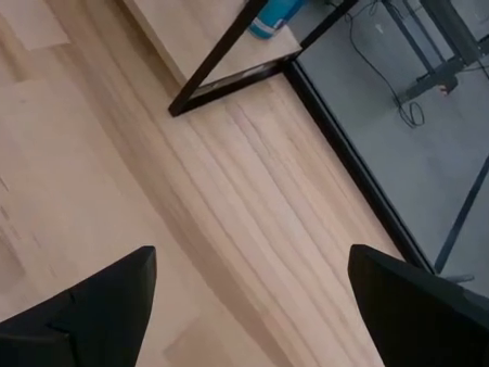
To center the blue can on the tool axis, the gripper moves 38 mm to the right and 96 mm up.
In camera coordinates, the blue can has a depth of 382 mm.
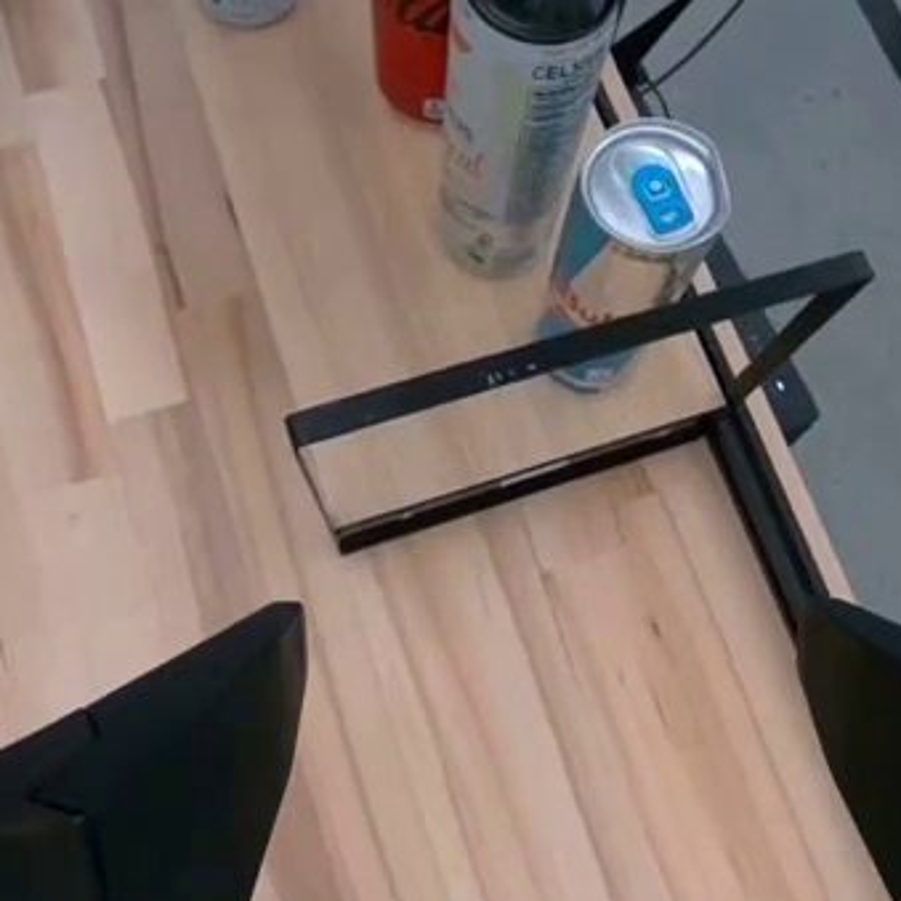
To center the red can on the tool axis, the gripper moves 49 mm to the left and 94 mm up.
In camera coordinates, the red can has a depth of 414 mm.
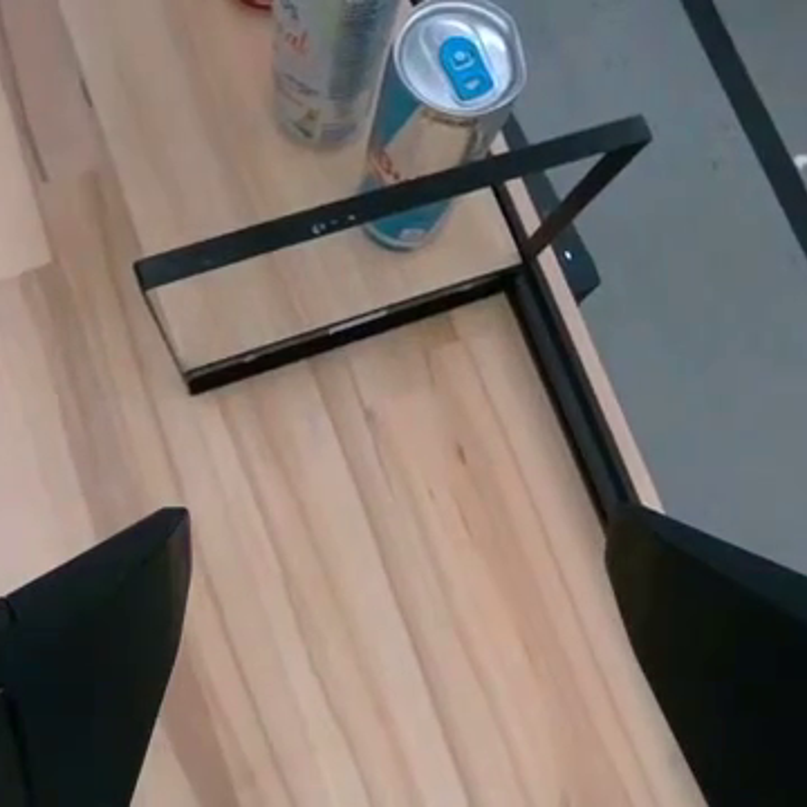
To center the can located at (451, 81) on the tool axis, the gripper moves 32 mm to the right and 75 mm up.
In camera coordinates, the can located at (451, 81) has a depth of 273 mm.
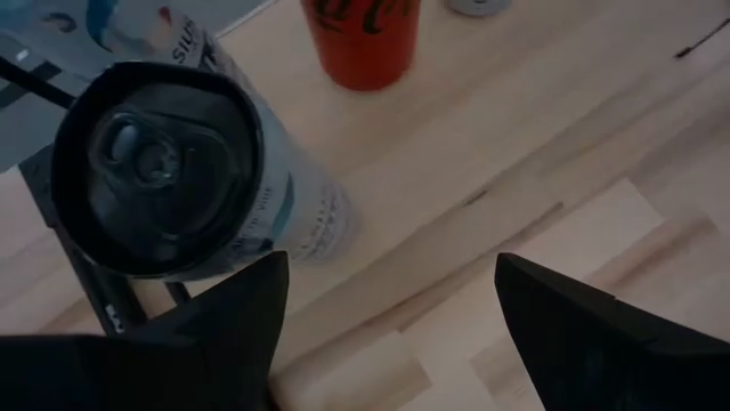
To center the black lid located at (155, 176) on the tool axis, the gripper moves 60 mm to the left and 33 mm up.
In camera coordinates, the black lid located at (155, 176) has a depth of 86 mm.
